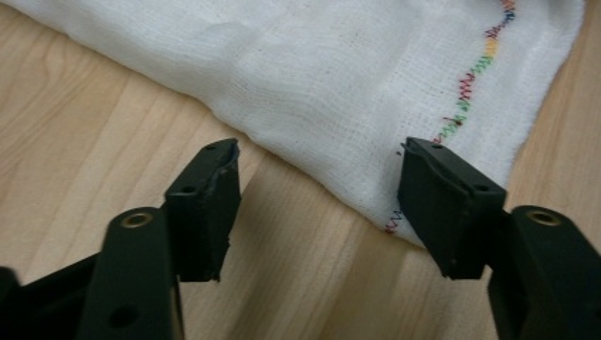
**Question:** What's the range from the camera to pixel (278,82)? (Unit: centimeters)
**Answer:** Approx. 10.8cm

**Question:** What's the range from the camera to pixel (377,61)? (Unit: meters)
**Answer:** Approx. 0.119m

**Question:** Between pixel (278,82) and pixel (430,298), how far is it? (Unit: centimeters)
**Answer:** Approx. 8.7cm

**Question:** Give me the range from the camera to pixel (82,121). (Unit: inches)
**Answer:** Approx. 4.6in

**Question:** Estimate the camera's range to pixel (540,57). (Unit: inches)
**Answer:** Approx. 5.0in

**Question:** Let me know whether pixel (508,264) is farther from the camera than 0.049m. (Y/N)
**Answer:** Y

